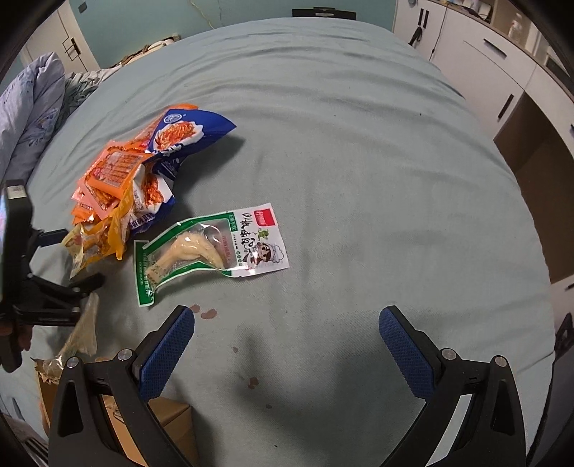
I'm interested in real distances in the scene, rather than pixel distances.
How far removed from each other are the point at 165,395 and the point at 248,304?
0.141 m

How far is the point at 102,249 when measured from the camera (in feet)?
0.618

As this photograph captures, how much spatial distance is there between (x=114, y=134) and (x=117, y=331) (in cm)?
39.2

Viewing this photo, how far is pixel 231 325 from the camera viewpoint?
0.190 meters

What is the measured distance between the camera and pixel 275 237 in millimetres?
214

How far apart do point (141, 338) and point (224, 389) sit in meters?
0.108

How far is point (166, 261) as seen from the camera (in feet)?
0.643

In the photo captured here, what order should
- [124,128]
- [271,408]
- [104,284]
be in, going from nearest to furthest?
1. [271,408]
2. [104,284]
3. [124,128]

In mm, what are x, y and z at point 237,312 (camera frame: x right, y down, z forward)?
(-44, 63, 194)

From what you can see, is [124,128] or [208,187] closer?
[208,187]

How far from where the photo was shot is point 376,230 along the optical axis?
207 mm

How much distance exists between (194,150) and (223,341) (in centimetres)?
21.0

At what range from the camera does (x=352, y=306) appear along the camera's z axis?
18.5cm

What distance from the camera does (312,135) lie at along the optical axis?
0.255 m

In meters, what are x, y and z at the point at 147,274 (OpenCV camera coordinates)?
(-0.142, 0.032, 0.195)

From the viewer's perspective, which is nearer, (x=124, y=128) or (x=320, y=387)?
(x=320, y=387)

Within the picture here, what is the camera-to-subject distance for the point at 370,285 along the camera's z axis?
0.190 m

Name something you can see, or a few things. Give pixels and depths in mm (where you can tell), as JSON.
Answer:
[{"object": "green-edged packet", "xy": [208, 248], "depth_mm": 197}, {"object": "cardboard box", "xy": [169, 424]}, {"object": "pale blue-green bedsheet", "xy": [341, 144], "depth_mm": 247}]
